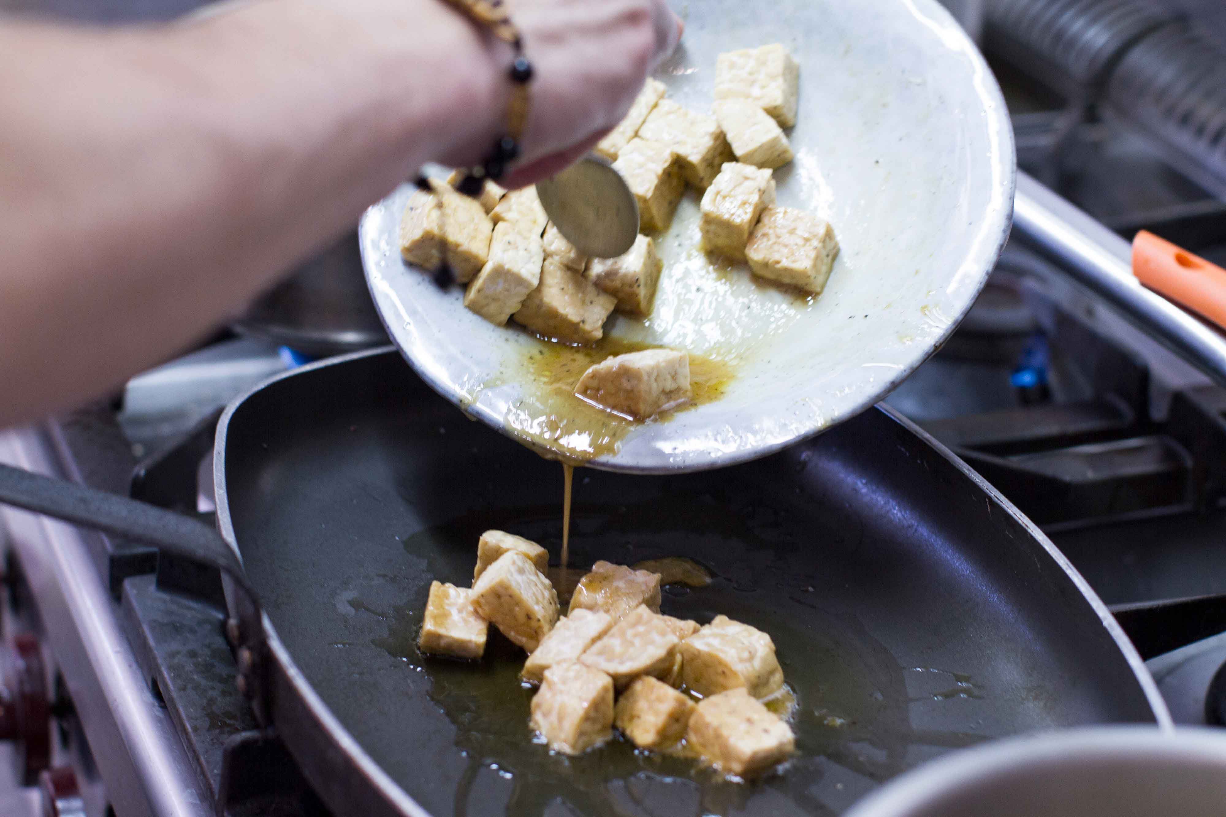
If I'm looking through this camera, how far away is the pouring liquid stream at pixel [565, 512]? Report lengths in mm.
495 mm
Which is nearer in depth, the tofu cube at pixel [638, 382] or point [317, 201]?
point [317, 201]
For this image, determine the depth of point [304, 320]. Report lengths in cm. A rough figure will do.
59 cm
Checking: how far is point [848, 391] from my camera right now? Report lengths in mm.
444 mm
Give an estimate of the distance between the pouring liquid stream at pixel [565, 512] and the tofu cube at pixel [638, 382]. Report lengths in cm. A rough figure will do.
6 cm
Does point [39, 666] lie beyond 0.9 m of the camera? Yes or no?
no
